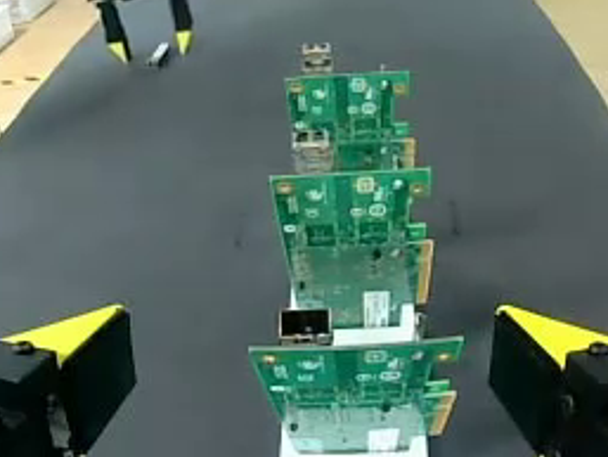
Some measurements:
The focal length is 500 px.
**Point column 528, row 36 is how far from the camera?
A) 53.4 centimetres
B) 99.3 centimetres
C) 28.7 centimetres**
A) 53.4 centimetres

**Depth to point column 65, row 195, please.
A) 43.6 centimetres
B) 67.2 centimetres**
A) 43.6 centimetres

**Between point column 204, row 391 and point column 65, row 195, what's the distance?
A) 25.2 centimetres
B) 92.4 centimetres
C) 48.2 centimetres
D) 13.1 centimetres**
A) 25.2 centimetres

